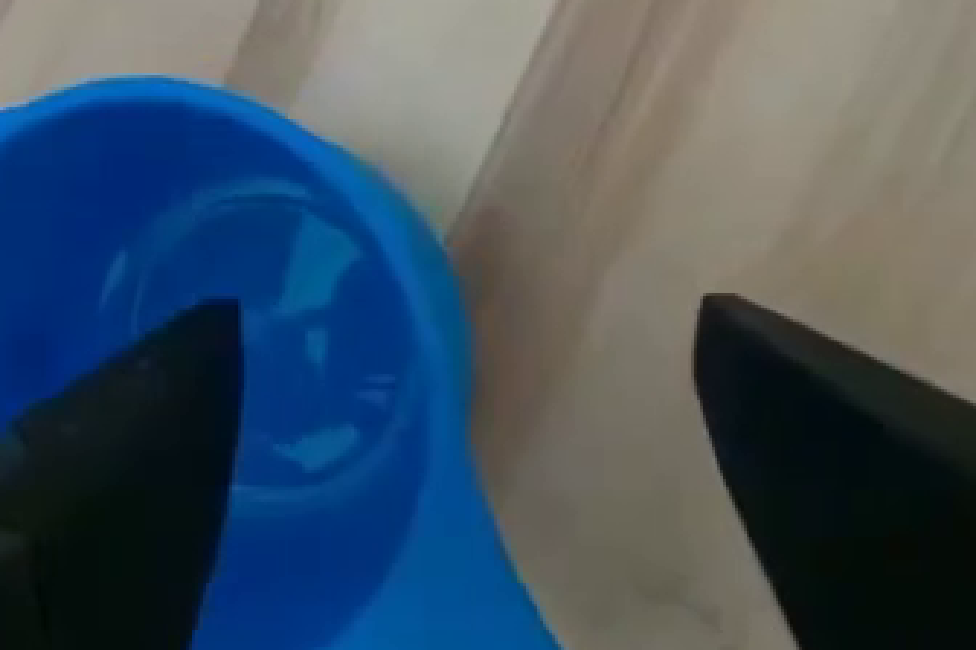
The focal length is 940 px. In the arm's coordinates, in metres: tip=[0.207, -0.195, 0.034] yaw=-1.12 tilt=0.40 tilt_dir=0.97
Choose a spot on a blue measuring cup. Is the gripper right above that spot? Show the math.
Blue measuring cup: at (320, 352)
Where the gripper would land: (504, 304)
Error right in the picture ~ -0.028 m
Error up in the picture ~ -0.008 m
Picture right, in the arm's axes = (cos(yaw), sin(yaw)) = (cos(-1.12), sin(-1.12)) = (0.436, -0.900)
Picture up, in the arm's axes = (-sin(yaw), cos(yaw)) = (0.900, 0.436)
Move = error right * picture right + error up * picture up = -0.028 * (0.436, -0.900) + (-0.008) * (0.900, 0.436) = (-0.019, 0.022) m
New position = tip + move = (0.207, -0.195) + (-0.019, 0.022) = (0.188, -0.173) m
Distance to move = sqrt((-0.019)**2 + 0.022**2) = 0.029 m
Lined up (within 0.02 m)? 0.029 >= 0.02, so no
